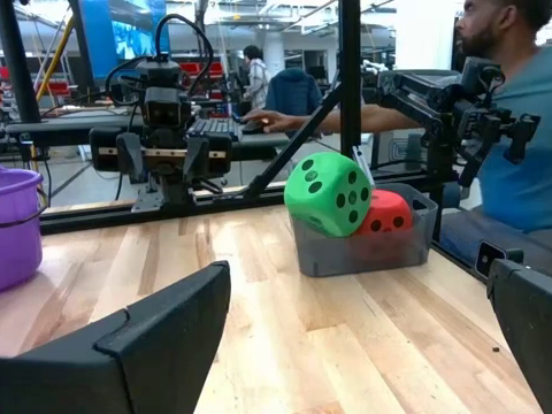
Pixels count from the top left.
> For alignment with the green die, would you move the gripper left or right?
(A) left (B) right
A
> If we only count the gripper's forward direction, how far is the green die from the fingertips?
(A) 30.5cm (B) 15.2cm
A
